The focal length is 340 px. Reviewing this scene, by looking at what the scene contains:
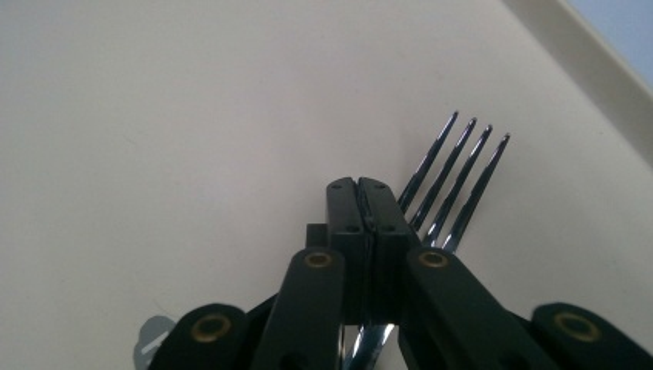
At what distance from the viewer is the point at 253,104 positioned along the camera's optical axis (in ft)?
0.45

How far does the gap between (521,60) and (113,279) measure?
17.6 cm

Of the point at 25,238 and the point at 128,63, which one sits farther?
the point at 128,63

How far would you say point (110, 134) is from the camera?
137 mm

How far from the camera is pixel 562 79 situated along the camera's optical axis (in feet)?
0.42

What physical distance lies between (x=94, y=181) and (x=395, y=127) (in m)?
0.12

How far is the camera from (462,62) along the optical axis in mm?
135

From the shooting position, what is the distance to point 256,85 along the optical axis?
0.458ft

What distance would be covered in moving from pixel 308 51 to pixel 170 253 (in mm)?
98

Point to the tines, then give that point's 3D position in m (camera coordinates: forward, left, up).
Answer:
[455,185], at (0.115, -0.044, 0.000)

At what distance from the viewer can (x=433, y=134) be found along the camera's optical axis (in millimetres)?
128

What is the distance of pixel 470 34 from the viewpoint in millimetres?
139

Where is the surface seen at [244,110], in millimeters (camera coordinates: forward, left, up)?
(136, 33, 30)

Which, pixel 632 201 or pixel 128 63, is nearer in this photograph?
pixel 632 201

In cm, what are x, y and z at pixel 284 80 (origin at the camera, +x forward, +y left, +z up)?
(13.9, 1.7, 4.3)

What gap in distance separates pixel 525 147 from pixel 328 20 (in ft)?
0.32

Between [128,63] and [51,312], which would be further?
[128,63]

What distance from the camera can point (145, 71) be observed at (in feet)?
0.48
